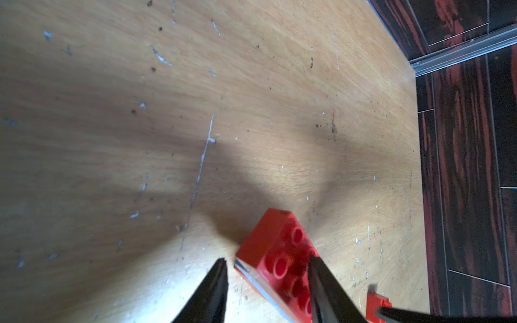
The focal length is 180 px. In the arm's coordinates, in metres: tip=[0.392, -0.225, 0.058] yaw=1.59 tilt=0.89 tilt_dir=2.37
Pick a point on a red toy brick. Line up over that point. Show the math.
Red toy brick: pixel (277, 249)
Where the gripper would land: (264, 266)
Error right in the picture ≈ 0.005 m
Error up in the picture ≈ 0.008 m
Picture right, in the arm's axes = (cos(yaw), sin(yaw)) = (cos(1.59), sin(1.59)) = (-0.019, 1.000)
Picture up, in the arm's axes = (-sin(yaw), cos(yaw)) = (-1.000, -0.019)
Move = error right × picture right + error up × picture up = 0.005 × (-0.019, 1.000) + 0.008 × (-1.000, -0.019) = (-0.008, 0.005) m
Target = tip + move = (0.392, -0.225) + (-0.008, 0.005) = (0.384, -0.220) m
Length of the move = √((-0.008)² + 0.005²) = 0.009 m
Lined up before the move (within 0.02 m)? 0.009 < 0.02, so yes
